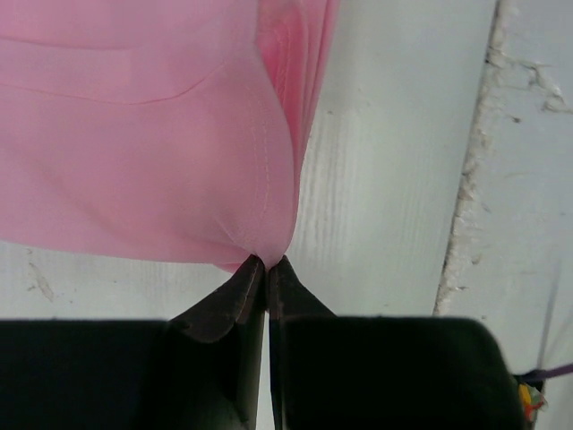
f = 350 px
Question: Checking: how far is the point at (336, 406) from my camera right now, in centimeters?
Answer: about 2.9 cm

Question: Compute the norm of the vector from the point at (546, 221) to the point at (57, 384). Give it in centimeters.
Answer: about 33.7 cm

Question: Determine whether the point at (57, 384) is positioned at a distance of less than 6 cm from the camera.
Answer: yes

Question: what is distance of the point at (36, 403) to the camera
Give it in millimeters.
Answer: about 29 mm

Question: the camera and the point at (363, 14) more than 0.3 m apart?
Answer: no

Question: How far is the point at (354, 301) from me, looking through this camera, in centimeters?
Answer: about 26.6 cm

